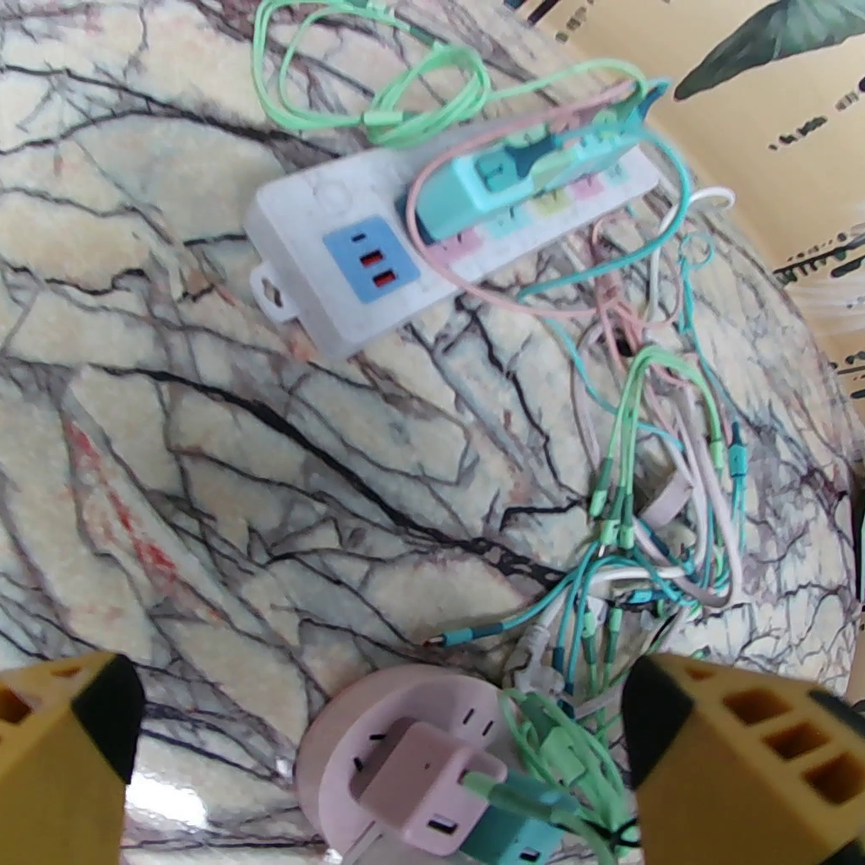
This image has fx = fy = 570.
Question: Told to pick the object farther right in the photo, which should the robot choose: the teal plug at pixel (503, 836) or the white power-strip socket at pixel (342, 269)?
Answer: The teal plug.

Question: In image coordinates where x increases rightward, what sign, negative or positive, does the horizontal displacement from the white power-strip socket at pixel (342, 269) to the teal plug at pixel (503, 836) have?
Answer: Positive.

